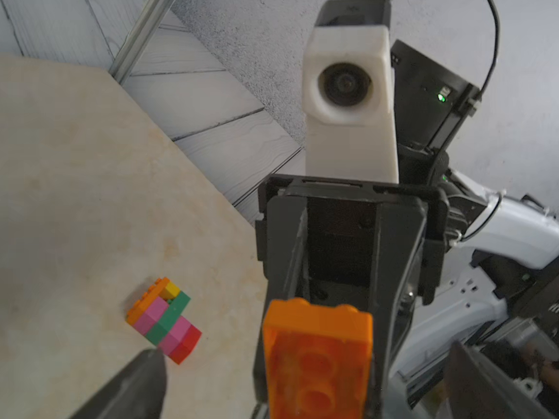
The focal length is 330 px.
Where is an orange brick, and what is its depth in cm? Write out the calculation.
Position in the image: (318, 367)
Edges: (266, 372), (369, 372)
Apparent size = 369 − 266 = 103 px
Physical size ≈ 3.0 cm
Depth = focal length × physical size / apparent size = 330 × 3.0 / 103 = 9.6 cm
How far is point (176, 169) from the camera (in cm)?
72.7
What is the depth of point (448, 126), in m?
0.23
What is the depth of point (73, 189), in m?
0.49
